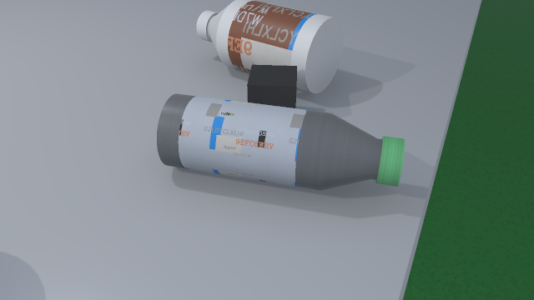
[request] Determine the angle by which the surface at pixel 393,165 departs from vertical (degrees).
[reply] 26
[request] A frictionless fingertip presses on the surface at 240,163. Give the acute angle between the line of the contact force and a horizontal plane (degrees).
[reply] 2
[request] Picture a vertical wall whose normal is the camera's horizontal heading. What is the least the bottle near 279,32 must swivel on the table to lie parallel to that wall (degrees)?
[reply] 36
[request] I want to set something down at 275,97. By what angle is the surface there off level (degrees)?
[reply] 90
